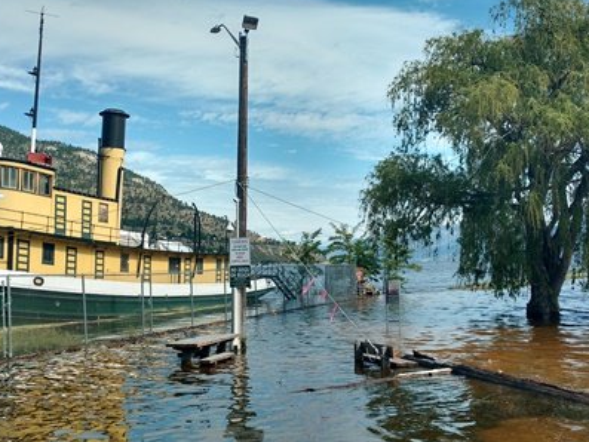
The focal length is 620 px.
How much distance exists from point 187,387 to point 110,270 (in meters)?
20.3

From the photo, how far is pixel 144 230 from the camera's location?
33018mm

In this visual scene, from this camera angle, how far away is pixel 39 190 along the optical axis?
27801 millimetres

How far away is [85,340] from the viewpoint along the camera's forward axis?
63.4ft

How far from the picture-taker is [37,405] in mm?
11365

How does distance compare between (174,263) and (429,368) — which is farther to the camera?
(174,263)

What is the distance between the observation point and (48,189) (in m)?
28.3

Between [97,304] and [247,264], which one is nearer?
[247,264]

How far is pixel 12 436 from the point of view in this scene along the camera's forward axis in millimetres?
9242

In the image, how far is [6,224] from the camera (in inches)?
1028

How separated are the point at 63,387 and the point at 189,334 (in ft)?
34.4

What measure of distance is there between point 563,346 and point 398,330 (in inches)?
289

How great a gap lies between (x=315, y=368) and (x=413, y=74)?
673 inches

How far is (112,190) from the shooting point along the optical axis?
3318 cm

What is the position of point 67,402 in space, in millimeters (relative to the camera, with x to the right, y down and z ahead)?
(-4334, 3471, 11667)

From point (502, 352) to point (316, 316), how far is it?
14.8m

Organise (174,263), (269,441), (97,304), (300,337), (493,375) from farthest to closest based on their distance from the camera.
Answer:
(174,263), (97,304), (300,337), (493,375), (269,441)

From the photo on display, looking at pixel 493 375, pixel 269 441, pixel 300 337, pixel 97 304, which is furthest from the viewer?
pixel 97 304

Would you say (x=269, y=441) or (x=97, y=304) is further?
(x=97, y=304)

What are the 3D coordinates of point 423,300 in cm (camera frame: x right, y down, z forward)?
(1018, 628, 4887)

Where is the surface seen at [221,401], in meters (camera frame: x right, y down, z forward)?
(-1.42, 3.53, 12.00)

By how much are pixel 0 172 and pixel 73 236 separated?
15.2 ft

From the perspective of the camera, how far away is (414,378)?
14.3 m
